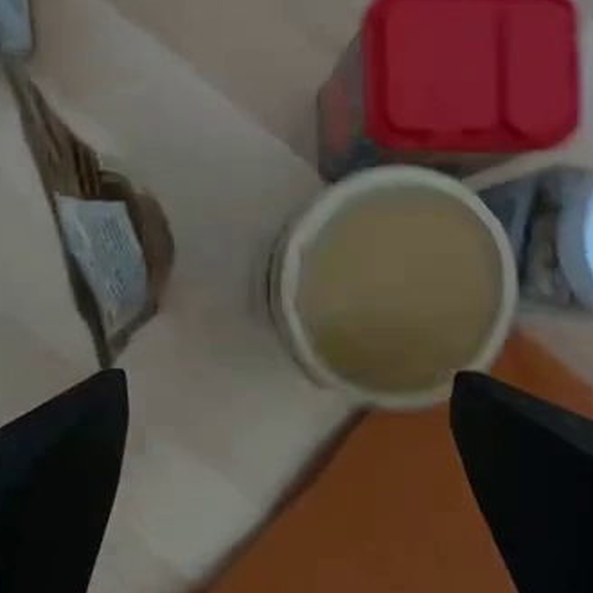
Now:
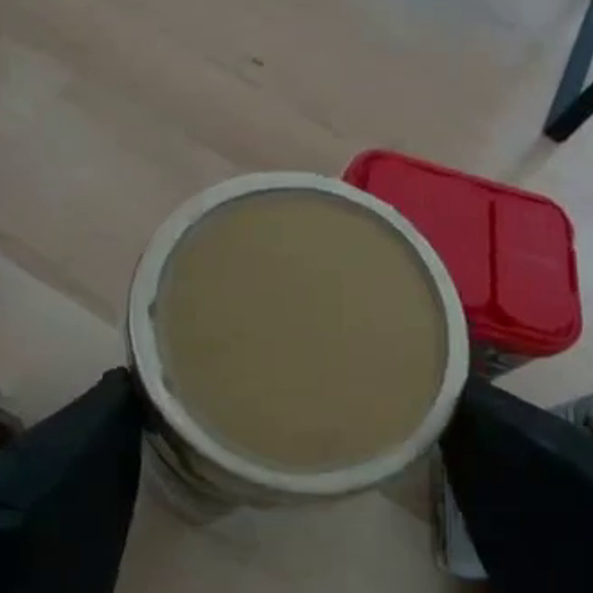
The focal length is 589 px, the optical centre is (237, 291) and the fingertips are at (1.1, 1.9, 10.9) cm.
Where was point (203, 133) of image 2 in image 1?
out of view
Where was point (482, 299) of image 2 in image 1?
[492, 119]
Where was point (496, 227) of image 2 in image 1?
[505, 41]
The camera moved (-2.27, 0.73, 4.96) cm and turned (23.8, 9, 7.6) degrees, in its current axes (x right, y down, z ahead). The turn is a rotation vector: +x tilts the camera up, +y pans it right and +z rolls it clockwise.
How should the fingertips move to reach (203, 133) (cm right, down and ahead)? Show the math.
Same point in image 1: out of view, so can't triangulate
Depth ~ 25.3 cm
Right of the camera = (x - centre x) * depth / focal length = (203 - 237) * 25.3 / 589 = -1.5 cm
Down from the camera = (y - centre y) * depth / focal length = (133 - 291) * 25.3 / 589 = -6.8 cm
Offset = (right, down, depth) - fingertips = (-1.5, -6.8, 25.3) - (1.1, 1.9, 10.9) = (-2.6, -8.7, 14.4) cm
Between the fingers? no
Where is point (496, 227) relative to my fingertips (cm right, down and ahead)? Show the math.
Same point in image 1: (505, 41)
Lens distortion: small
Without the rotation = (505, 41) rotated by (-23.8, -9, -7.6) degrees = (367, 282)
Parallax in x = 367 - 496 = -129 px
Pixels from centre = 367 - 237 = 130 px
Depth = (focal length * move right - pixels from centre * move ahead) / parallax = (589 * (-2.27) - 130 * 4.96) / (-129) = (-1337.03 - 644.8) / (-129) = -1981.83 / (-129) = 15.4 cm
Right of the camera = (x - centre x) * depth / focal length = (496 - 237) * 15.4 / 589 = 6.8 cm
Down from the camera = (y - centre y) * depth / focal length = (227 - 291) * 15.4 / 589 = -1.7 cm
Offset = (right, down, depth) - fingertips = (6.8, -1.7, 15.4) - (1.1, 1.9, 10.9) = (5.7, -3.6, 4.5) cm
Between the fingers? no
